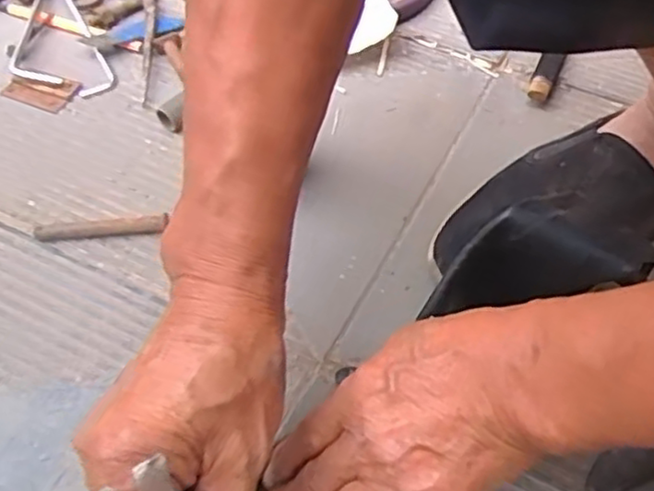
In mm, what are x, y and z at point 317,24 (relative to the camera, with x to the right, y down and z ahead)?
(-3, -93, 286)

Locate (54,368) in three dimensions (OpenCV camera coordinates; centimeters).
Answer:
(-15.0, 6.8, 41.4)

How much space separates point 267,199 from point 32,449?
0.199 m

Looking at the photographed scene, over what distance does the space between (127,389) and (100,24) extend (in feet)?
1.322

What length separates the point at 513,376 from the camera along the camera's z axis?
26.1 centimetres

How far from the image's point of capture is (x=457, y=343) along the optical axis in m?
0.288

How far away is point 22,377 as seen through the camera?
41.1cm

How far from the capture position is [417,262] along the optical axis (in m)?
0.439

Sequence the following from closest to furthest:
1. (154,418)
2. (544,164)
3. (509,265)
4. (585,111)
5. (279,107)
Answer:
(154,418)
(279,107)
(509,265)
(544,164)
(585,111)

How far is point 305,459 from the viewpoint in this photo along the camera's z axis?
1.089 ft

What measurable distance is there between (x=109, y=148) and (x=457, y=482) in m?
0.354

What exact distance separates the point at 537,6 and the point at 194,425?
188mm

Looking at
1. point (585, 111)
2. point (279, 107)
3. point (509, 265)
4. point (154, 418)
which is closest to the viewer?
point (154, 418)

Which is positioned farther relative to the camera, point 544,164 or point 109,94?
point 109,94

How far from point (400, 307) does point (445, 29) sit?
272mm

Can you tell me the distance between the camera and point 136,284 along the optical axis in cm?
44.4

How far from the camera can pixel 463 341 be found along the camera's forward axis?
28.7 centimetres

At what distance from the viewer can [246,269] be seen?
0.942ft

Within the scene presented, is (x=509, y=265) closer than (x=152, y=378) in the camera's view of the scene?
No

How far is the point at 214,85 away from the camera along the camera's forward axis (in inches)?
11.27

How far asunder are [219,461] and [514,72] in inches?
15.59

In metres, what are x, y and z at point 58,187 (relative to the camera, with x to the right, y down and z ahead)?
(-0.179, -0.040, 0.491)

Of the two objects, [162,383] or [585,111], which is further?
[585,111]
